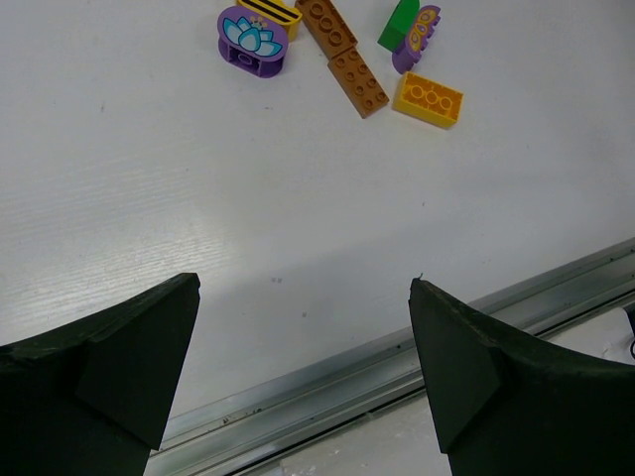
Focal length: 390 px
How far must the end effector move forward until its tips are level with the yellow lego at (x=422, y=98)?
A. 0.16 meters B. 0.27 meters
B.
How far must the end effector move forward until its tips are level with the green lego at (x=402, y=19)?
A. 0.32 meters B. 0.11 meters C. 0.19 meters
A.
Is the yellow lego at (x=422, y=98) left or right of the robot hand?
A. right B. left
A.
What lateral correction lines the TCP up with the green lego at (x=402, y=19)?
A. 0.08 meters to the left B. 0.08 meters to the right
B.
